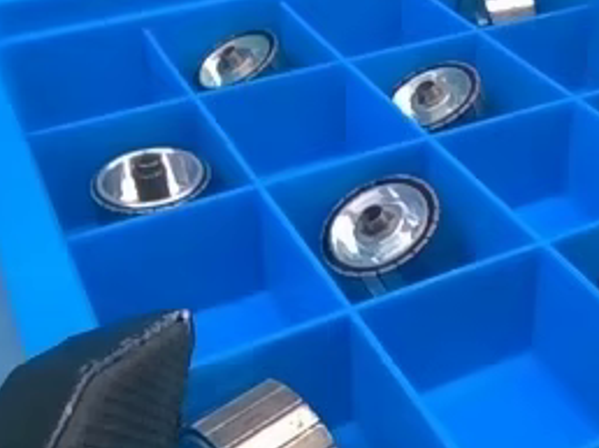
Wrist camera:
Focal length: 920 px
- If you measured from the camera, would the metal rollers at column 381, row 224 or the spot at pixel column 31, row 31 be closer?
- The metal rollers at column 381, row 224.
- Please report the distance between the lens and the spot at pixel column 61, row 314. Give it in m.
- 0.187 m.
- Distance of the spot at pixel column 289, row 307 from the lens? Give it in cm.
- 24.5 cm.
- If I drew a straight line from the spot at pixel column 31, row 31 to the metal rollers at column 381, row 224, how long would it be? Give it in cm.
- 14.8 cm.
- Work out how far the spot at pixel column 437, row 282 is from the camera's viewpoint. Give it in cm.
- 21.2 cm.
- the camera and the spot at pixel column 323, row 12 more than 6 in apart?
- Yes.
